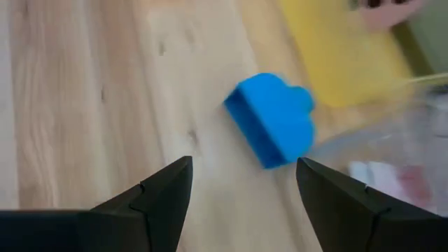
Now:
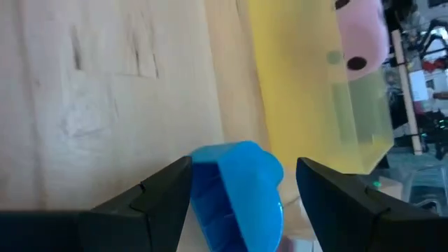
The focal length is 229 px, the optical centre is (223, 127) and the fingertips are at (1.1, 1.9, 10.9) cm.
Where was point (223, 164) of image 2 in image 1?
[249, 92]
